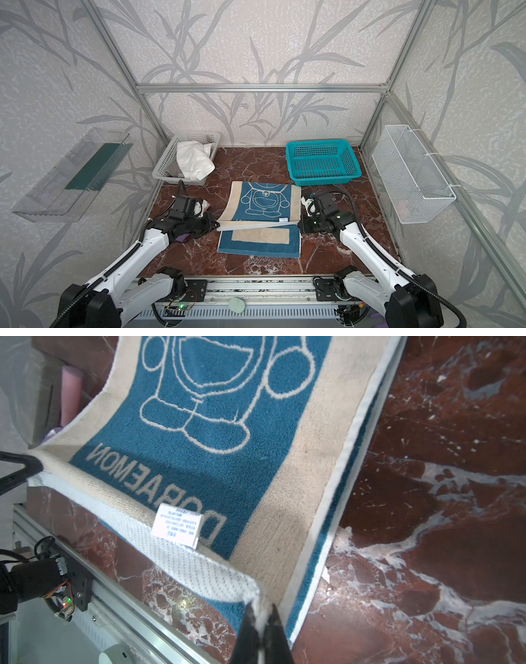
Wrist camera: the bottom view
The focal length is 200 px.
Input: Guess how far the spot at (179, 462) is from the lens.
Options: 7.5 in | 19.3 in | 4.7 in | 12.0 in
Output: 7.5 in
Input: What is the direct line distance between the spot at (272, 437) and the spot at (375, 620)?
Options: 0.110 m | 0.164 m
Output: 0.164 m
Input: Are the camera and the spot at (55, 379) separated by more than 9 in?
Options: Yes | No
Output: Yes
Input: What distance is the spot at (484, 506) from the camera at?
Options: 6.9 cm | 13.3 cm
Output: 13.3 cm
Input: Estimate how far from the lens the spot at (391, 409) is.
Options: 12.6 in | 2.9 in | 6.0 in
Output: 6.0 in
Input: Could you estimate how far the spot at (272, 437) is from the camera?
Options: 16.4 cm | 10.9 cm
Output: 16.4 cm
